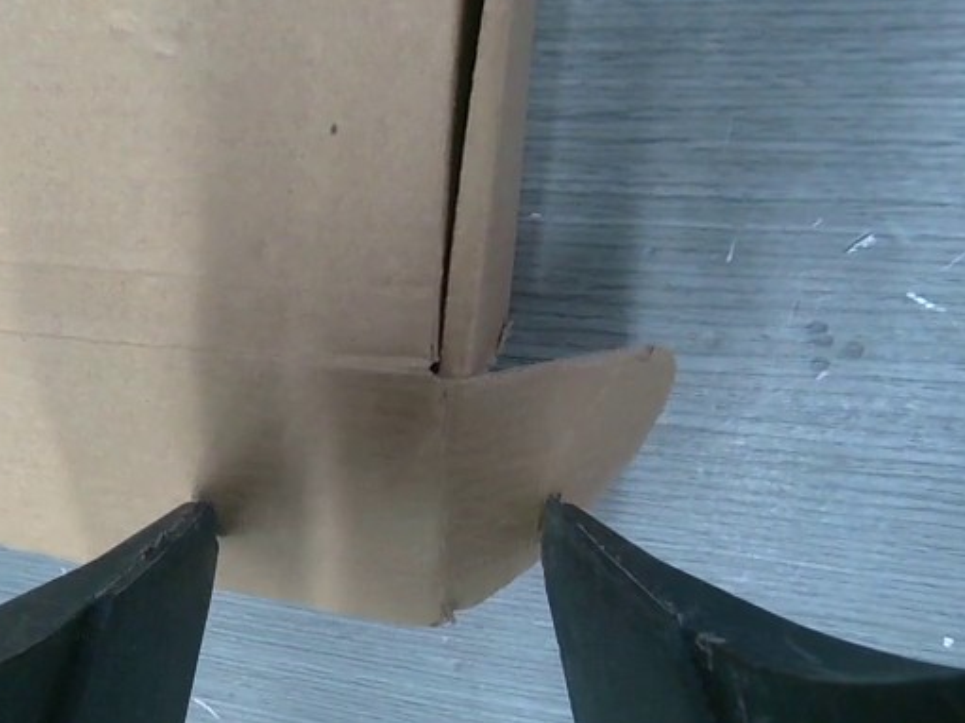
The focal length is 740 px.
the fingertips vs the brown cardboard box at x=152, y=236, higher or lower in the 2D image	lower
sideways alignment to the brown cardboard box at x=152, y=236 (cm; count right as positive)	-3.9
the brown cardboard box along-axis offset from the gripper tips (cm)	2.8
